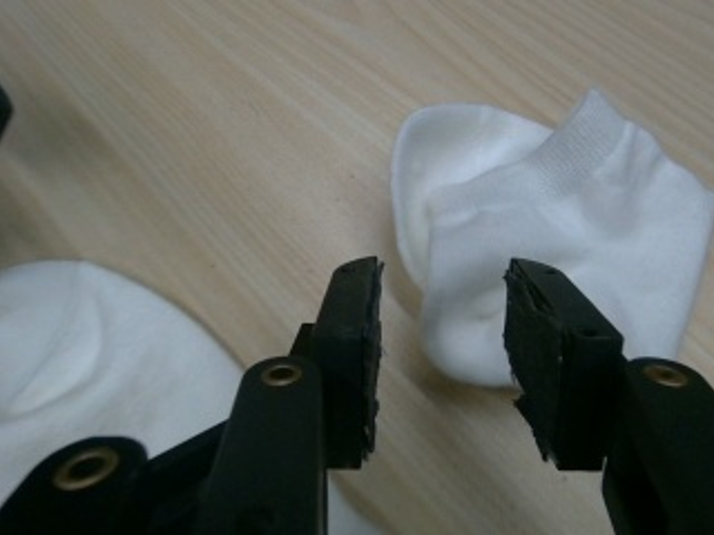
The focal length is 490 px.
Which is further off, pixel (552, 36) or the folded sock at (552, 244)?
Pixel (552, 36).
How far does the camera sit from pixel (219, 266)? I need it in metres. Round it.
0.15 metres.
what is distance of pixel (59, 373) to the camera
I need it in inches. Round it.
5 inches.
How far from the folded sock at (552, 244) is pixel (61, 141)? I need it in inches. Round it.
6 inches.
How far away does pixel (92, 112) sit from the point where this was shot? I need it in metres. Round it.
0.17 metres.
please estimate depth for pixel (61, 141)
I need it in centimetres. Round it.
17 centimetres.
